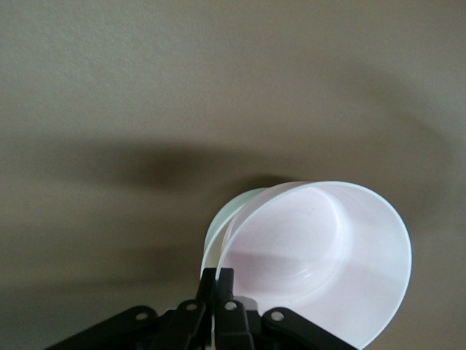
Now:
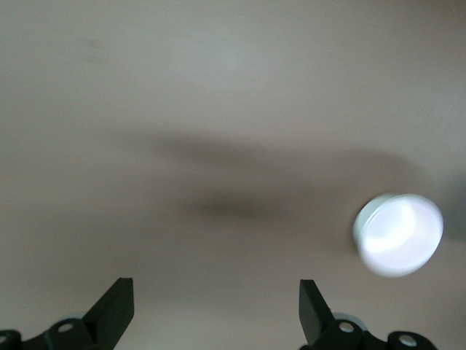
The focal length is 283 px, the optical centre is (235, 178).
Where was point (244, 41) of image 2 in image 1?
out of view
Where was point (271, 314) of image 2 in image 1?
out of view
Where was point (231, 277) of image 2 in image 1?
out of view
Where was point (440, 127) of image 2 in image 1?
[332, 79]
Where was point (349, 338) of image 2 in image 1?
on the gripper
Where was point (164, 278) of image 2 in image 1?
out of view
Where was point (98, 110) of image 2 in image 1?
out of view
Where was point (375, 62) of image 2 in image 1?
out of view
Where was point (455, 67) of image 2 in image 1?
out of view
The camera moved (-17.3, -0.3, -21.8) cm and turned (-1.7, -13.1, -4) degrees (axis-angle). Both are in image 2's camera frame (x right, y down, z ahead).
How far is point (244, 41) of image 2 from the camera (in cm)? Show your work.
Match in image 1: out of view, so can't triangulate
Depth by eye ≈ 36.9 cm
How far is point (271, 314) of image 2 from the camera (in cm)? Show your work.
Match in image 1: out of view, so can't triangulate
Depth by eye ≈ 50.5 cm
